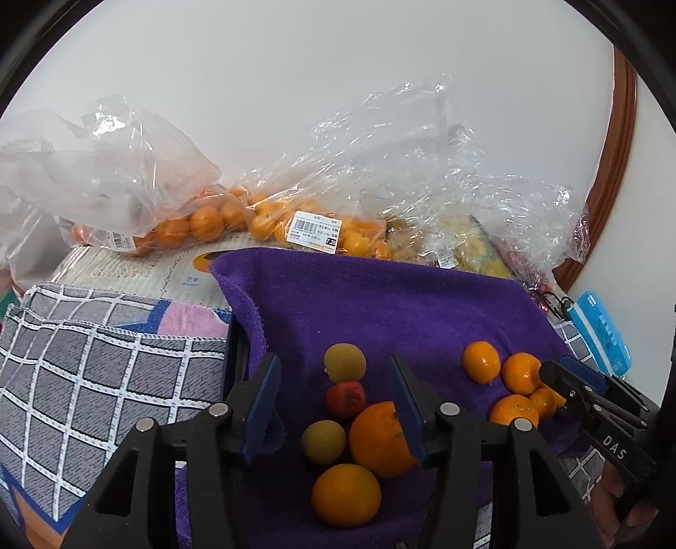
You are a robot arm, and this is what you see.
<question>distance camera the yellow-green fruit seen at (344, 363)
a) 2.1 cm b) 4.2 cm c) 8.1 cm d) 15.9 cm</question>
<answer>d</answer>
<question>Is the red fruit seen at (345, 399)'s width under 0.97 cm?
a) No b) Yes</question>
<answer>a</answer>
<question>Depth to the red fruit seen at (345, 399), please.
a) 5.1 cm b) 8.4 cm c) 14.0 cm</question>
<answer>c</answer>
